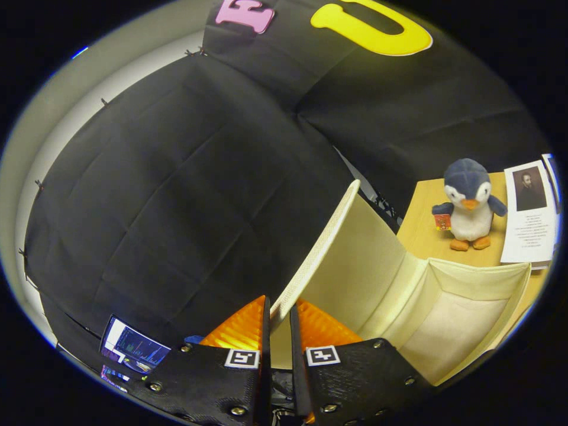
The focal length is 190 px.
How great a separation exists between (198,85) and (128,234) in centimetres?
81.8

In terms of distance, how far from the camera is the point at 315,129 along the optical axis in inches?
33.49

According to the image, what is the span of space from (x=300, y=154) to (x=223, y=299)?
798 mm

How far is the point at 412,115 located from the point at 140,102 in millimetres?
1107

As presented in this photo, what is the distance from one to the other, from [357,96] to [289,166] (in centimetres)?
44.4

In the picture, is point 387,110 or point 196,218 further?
point 196,218

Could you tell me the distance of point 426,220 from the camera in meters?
0.420

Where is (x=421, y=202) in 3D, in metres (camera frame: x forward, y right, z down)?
(0.473, 0.408, -0.042)

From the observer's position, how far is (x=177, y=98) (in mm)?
630

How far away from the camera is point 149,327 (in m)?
0.571

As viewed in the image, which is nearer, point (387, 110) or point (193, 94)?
point (387, 110)

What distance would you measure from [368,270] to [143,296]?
2.800 feet

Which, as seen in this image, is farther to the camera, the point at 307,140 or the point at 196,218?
the point at 307,140

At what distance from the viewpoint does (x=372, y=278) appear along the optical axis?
176 mm

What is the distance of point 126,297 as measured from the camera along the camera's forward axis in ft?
1.793

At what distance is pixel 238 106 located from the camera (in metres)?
0.727

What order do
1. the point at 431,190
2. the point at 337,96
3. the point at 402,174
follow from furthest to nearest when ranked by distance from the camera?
the point at 402,174 > the point at 337,96 > the point at 431,190

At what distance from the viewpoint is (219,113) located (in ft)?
2.307

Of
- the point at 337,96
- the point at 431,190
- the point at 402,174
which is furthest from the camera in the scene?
the point at 402,174

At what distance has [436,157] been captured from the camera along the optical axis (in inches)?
20.30

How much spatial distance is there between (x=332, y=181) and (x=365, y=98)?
0.465 meters

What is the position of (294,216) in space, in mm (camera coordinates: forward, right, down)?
(827, 47, 19)

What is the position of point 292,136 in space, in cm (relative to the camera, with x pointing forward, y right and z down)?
(81.4, 4.0, -39.3)
